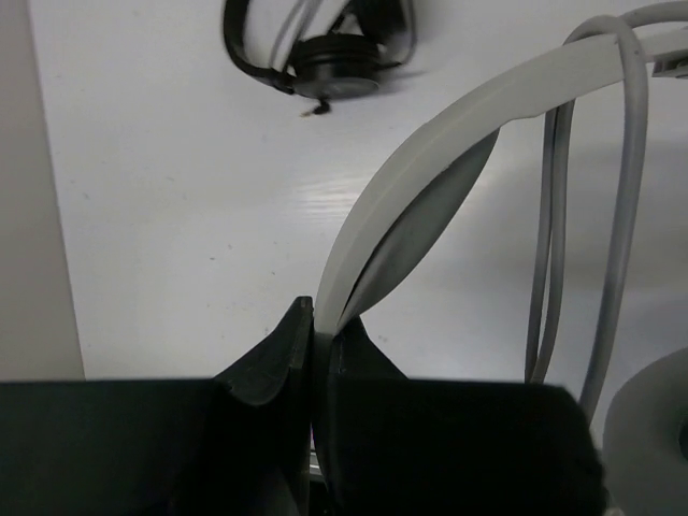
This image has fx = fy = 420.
(1) Check which of pixel column 654, row 274 and pixel column 36, row 154 is farther from the camera.
Solution: pixel column 36, row 154
(2) distance from camera to pixel column 221, row 333?
Solution: ~434 mm
(3) How far from the camera would you say pixel column 369, row 33 is?
Solution: ~300 mm
(4) Which of pixel column 448, row 266 and pixel column 656, row 439 is the camera farther from?
Solution: pixel column 448, row 266
(5) Range to pixel column 388, row 56?
Solution: ~337 mm
(6) How distant is pixel column 369, row 33 from pixel column 448, row 266?
Solution: ~185 mm
(7) distance from pixel column 36, row 154 to pixel column 388, row 56?
Solution: ~414 mm
